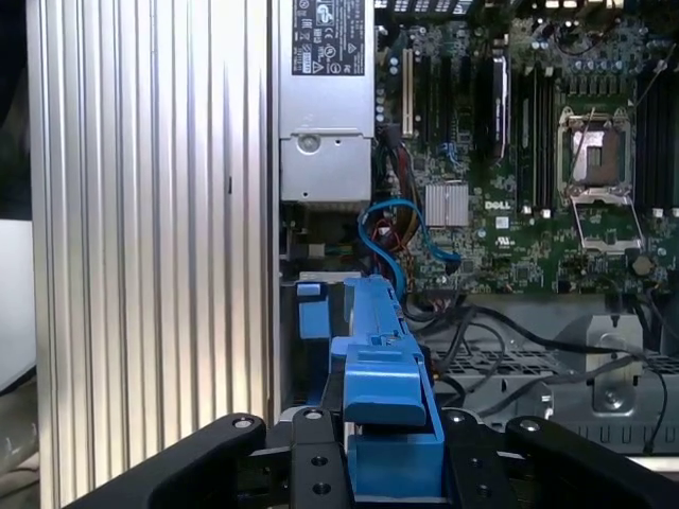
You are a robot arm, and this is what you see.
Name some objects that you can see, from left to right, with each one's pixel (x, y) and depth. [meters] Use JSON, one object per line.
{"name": "black cable", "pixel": [422, 317], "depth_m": 0.438}
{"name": "blue cable", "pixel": [438, 253], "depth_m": 0.433}
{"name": "black cable", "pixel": [457, 400], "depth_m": 0.362}
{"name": "green motherboard", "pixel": [525, 229], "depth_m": 0.440}
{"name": "black cable", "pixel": [547, 344], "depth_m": 0.415}
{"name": "black cable", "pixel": [611, 282], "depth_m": 0.440}
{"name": "black cable", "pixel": [616, 364], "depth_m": 0.327}

